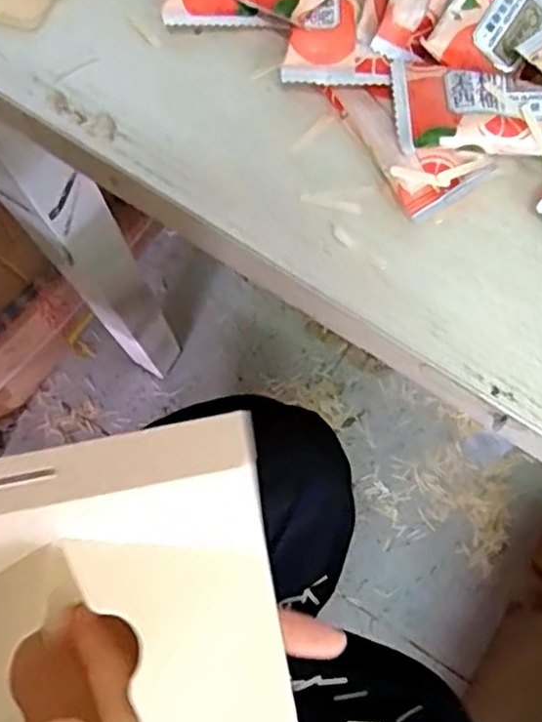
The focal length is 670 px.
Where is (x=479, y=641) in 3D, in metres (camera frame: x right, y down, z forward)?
(0.271, 0.366, 0.880)

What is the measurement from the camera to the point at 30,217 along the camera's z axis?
0.440 metres

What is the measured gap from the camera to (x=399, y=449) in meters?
0.940

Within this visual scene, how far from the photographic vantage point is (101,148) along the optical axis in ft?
0.782

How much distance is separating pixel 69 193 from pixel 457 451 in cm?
67.5

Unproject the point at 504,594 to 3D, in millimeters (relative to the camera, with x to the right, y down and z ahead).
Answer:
(308, 309, 891)

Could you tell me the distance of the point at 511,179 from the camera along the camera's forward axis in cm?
23.6

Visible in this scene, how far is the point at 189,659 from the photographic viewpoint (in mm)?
219

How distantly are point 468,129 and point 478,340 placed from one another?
0.069 metres

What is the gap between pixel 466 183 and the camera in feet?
0.748

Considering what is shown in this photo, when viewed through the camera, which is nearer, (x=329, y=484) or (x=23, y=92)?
(x=23, y=92)

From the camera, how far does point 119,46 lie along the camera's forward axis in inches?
9.78

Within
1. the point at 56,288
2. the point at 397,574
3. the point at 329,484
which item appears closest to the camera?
the point at 329,484

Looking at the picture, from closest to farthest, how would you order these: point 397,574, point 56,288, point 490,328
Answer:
point 490,328 < point 56,288 < point 397,574

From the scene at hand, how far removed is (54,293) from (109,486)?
0.600m

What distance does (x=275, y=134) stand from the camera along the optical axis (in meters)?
0.241

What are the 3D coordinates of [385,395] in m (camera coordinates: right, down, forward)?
(0.164, 0.050, 0.961)

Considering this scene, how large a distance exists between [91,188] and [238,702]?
36.1 centimetres

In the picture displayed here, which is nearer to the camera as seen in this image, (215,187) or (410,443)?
(215,187)

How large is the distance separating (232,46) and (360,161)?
0.219 feet

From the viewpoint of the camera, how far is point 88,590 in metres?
0.207

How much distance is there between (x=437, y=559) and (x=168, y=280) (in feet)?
1.850

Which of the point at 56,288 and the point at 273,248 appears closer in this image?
the point at 273,248
